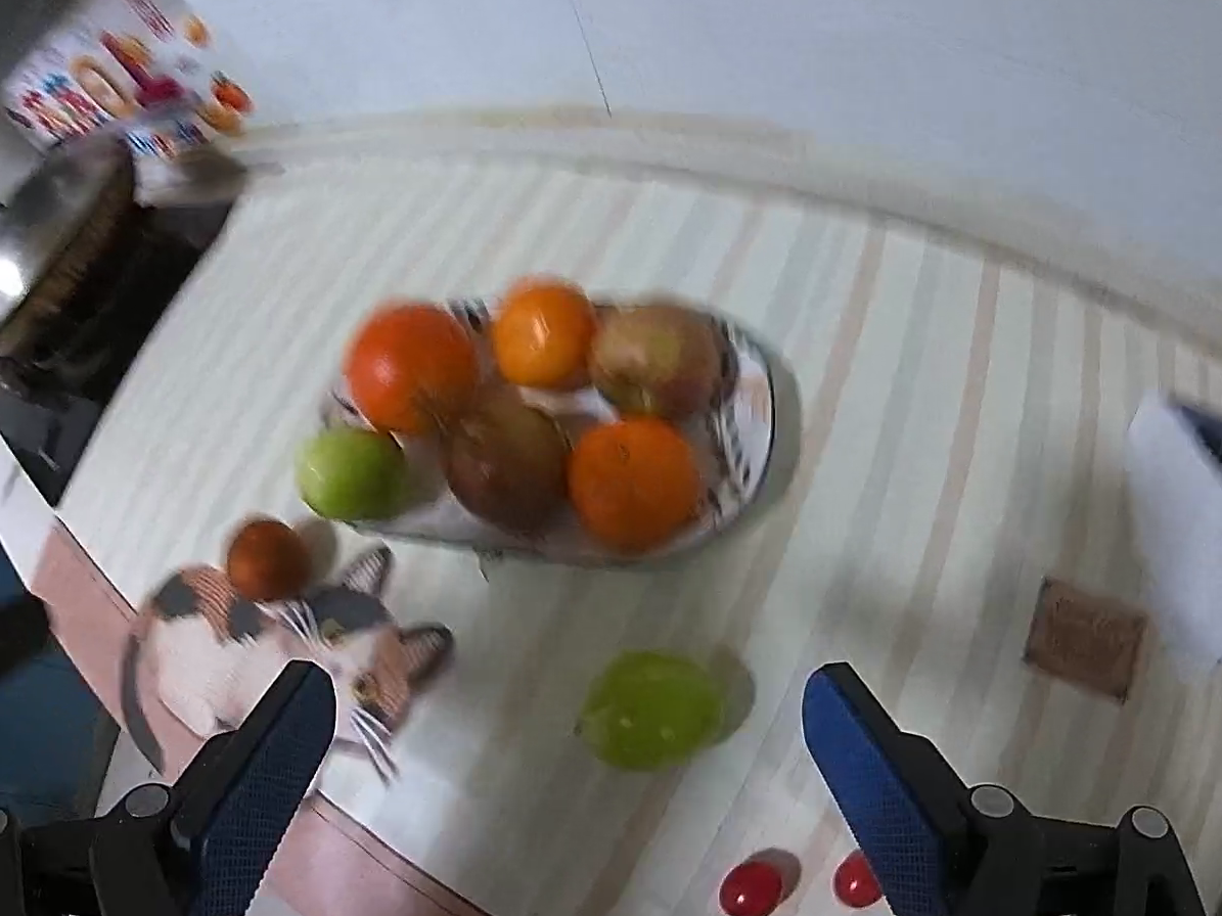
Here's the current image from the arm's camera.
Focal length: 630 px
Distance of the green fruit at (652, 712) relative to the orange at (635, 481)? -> roughly 10.0 centimetres
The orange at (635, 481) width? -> roughly 5.9 centimetres
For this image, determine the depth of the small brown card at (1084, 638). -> roughly 23.4 centimetres
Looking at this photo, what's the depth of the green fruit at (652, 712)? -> roughly 24.7 centimetres
